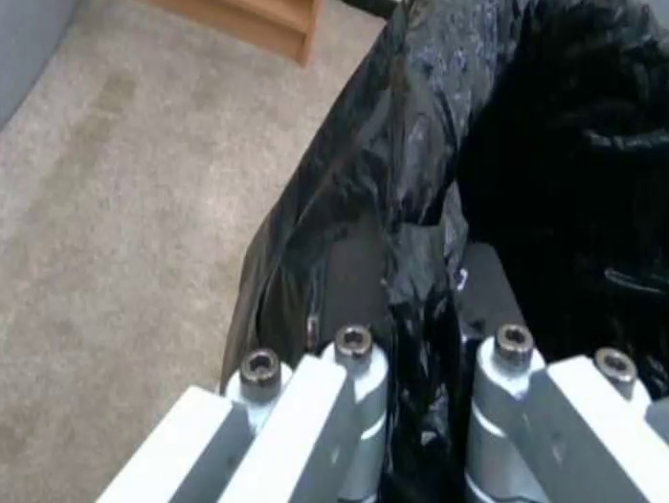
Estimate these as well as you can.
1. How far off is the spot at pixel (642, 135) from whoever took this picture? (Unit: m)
0.186
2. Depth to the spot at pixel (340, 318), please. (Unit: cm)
9.0
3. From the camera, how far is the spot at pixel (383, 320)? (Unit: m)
0.086
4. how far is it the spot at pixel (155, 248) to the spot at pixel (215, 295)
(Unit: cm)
9.1
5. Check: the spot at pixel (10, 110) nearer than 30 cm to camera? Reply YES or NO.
NO
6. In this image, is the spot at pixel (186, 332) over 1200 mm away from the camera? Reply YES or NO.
NO
